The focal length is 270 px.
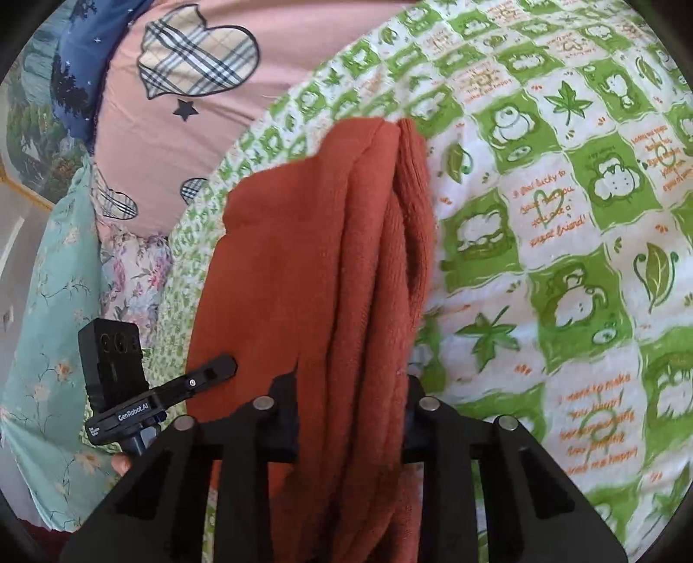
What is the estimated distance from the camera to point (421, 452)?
0.07 m

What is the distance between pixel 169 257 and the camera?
2.190 feet

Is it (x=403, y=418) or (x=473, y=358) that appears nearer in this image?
(x=403, y=418)

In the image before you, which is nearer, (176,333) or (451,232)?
(451,232)

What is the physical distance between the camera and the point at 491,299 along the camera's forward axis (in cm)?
10.2

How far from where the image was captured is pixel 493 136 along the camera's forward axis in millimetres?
111

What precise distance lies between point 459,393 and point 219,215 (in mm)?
448

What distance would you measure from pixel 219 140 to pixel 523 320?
1.554ft

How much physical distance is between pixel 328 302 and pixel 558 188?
11.4cm

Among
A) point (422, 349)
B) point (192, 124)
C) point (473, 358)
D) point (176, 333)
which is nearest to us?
point (473, 358)

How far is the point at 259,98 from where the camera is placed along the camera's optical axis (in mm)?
292

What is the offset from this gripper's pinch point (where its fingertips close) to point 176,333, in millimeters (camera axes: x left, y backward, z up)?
(339, -328, -59)

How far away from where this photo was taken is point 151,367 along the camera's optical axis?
1.846 feet

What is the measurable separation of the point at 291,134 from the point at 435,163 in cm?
22.7

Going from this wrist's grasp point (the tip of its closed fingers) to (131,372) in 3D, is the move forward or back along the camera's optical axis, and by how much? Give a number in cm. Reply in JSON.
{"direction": "forward", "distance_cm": 6.6}

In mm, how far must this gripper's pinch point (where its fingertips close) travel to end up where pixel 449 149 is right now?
130

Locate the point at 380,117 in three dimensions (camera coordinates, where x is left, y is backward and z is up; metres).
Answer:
(-0.030, -0.181, 0.135)

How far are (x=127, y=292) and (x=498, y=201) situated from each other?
882 millimetres

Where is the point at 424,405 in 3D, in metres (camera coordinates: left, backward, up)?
(-0.026, -0.077, -0.039)

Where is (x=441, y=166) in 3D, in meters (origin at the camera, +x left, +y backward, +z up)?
(-0.056, -0.135, 0.069)

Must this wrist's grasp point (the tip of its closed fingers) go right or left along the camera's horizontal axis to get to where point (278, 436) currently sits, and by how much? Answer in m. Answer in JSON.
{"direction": "left", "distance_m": 0.021}

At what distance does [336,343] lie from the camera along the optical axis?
89 mm

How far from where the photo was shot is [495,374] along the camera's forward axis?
0.292 ft

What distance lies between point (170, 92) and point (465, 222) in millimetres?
441

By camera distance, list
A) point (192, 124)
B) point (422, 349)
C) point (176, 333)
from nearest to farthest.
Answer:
point (422, 349) → point (192, 124) → point (176, 333)

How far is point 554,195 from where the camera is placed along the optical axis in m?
0.09
